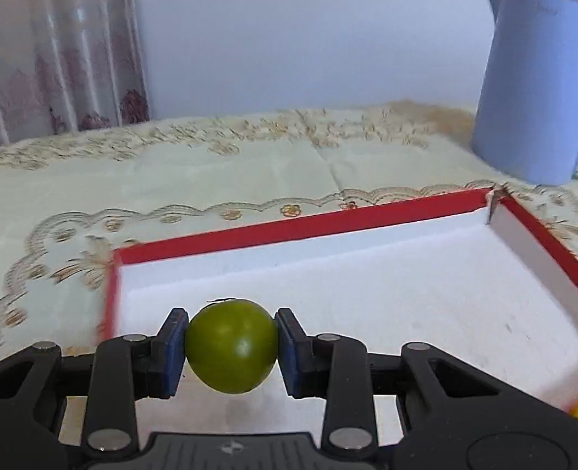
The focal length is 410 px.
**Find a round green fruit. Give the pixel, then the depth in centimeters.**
x=232, y=345, 12.5 cm

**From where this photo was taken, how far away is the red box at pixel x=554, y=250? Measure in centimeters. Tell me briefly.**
27.6 cm or so.

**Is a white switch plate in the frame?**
No

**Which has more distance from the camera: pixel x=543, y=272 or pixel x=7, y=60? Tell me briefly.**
That would be pixel x=7, y=60.

